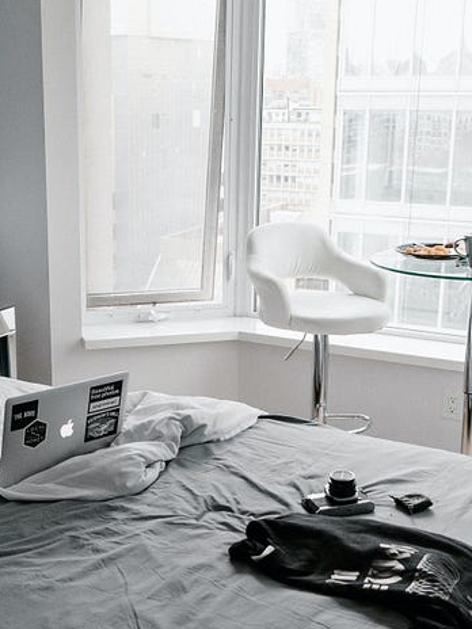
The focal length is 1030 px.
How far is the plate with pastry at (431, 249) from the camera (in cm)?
396.5
